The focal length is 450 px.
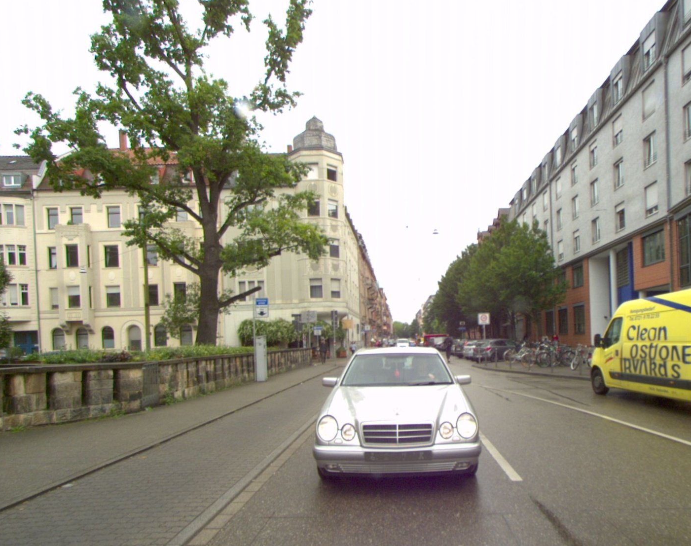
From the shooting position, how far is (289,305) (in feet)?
137

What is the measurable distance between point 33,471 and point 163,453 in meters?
1.54

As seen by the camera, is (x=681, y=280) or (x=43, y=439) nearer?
(x=43, y=439)

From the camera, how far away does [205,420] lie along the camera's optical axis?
32.0 ft

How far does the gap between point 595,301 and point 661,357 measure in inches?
1052

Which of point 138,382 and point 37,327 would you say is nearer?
point 138,382

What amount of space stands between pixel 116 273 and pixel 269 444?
41709mm

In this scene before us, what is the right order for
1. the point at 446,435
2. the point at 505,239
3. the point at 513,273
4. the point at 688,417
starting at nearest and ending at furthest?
the point at 446,435
the point at 688,417
the point at 513,273
the point at 505,239

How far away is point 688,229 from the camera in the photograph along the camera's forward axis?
19732 mm

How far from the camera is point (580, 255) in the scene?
33603 mm

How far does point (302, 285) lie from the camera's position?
136 ft

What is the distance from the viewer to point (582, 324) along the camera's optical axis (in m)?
33.2

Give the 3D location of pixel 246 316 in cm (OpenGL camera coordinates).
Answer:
(-844, -411, -4228)

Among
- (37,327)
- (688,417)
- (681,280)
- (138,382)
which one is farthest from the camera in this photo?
(37,327)

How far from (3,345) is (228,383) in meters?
6.69

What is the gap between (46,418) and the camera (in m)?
8.71

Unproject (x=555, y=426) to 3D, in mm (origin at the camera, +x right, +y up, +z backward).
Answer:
(3924, -2798, -7517)

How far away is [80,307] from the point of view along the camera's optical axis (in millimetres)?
43611

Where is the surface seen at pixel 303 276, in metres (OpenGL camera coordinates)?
(-3.27, -0.54, -41.54)

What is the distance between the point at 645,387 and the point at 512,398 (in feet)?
11.5

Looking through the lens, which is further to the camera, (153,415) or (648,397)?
(153,415)

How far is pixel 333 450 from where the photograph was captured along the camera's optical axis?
4.16 meters

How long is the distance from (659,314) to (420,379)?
5.80 meters
